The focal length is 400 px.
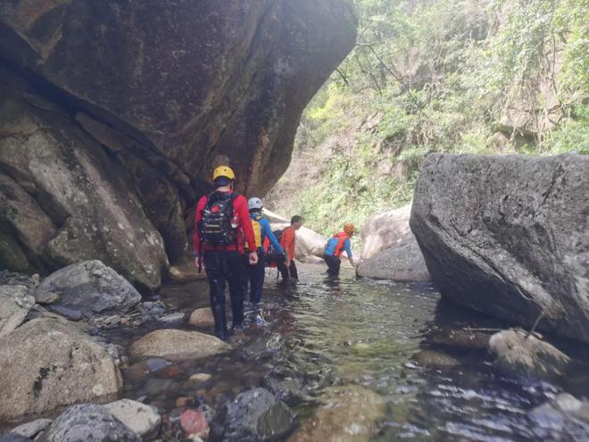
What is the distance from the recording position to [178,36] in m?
7.54

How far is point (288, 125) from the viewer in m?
11.6

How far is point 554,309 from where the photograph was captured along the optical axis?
4789mm

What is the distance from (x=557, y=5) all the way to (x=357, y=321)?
11.7 m

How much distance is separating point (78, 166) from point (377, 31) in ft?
42.0

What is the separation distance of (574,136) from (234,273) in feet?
38.6

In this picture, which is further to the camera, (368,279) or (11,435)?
(368,279)

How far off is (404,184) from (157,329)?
1751 centimetres

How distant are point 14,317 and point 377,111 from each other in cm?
2212

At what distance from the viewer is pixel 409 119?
830 inches

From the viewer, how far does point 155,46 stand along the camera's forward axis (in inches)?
295

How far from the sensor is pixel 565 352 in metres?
4.73

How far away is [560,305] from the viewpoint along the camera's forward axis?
4.70 metres

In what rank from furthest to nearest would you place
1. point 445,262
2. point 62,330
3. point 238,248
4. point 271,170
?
point 271,170 → point 445,262 → point 238,248 → point 62,330

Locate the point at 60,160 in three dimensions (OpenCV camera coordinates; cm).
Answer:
(-445, -115, 756)

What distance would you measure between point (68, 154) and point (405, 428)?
24.7 ft

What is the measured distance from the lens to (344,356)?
4.88 metres

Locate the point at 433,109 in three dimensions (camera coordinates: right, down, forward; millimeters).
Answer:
(7248, -5826, 20781)

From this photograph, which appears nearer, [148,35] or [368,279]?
[148,35]

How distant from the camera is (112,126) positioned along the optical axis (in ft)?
28.4

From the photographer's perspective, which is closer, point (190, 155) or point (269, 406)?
point (269, 406)

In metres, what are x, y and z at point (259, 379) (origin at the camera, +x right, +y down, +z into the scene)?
(-0.38, 1.68, 4.24)

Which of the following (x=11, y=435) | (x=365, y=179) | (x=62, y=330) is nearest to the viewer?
(x=11, y=435)
